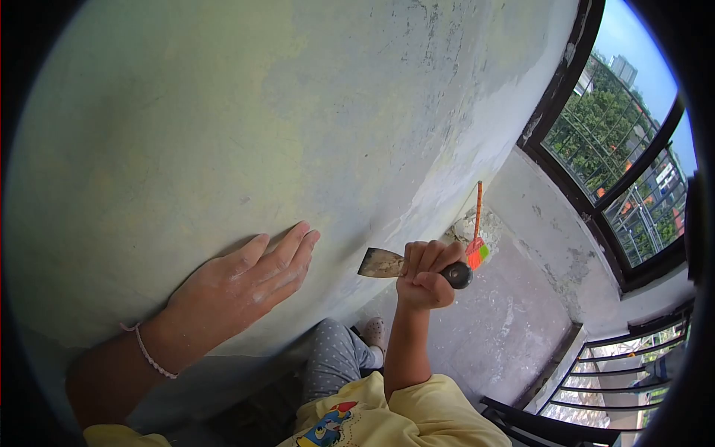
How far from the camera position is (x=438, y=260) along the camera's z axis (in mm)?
268

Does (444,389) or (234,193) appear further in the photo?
(444,389)

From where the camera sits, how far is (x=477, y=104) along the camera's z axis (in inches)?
10.69

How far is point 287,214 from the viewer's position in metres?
0.195

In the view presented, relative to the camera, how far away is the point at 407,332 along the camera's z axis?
30.6 centimetres

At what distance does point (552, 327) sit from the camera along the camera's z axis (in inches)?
38.03

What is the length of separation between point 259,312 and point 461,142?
1.269 ft

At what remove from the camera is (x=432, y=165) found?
33.4cm

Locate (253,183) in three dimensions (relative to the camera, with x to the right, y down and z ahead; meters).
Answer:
(-0.067, -0.031, 0.140)

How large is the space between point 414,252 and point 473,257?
1.050 meters

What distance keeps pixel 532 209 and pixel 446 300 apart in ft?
4.091

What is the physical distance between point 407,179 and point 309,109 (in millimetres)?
218

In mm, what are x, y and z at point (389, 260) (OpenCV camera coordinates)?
(55, 49, 351)

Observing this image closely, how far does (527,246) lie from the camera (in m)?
1.207

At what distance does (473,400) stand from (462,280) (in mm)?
1197

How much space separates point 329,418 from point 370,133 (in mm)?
409

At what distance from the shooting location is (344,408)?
31.2 cm

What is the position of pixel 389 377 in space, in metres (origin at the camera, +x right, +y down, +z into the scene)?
(0.066, 0.273, 0.353)

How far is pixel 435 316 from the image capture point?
112.2cm
